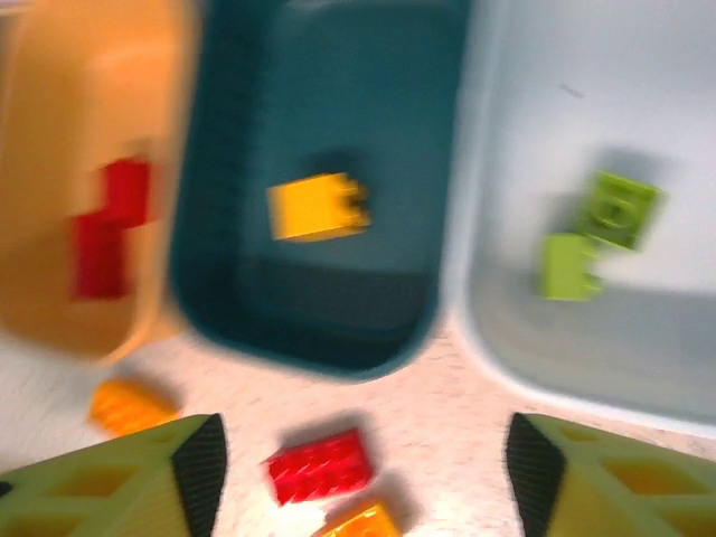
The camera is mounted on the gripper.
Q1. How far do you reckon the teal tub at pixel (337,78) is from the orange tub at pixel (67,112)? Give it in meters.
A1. 0.221

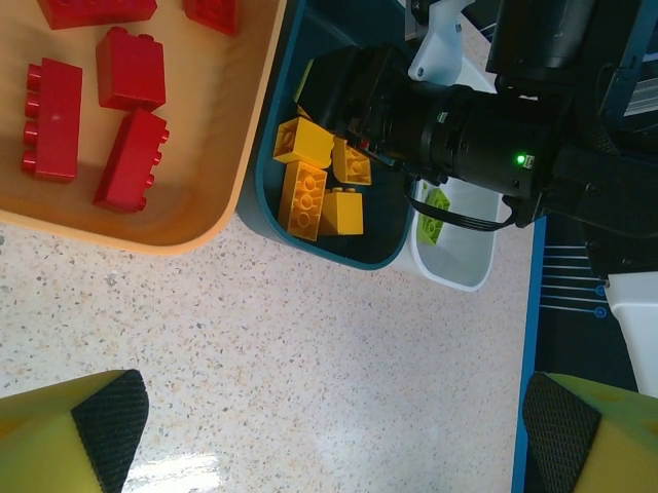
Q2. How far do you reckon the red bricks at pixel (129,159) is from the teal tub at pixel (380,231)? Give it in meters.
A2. 0.219

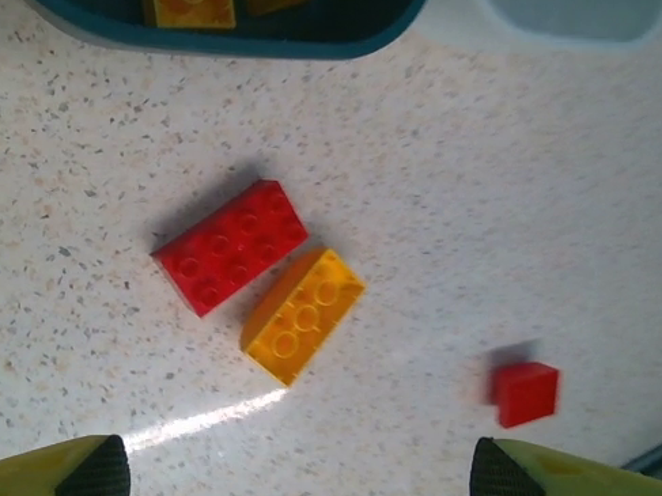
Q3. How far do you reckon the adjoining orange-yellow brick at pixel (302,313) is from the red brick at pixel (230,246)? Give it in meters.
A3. 0.051

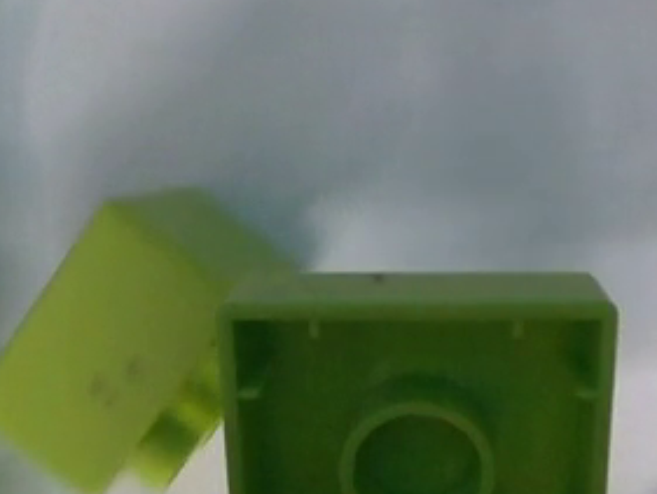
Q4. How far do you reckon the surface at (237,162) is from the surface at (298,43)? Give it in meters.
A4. 0.019

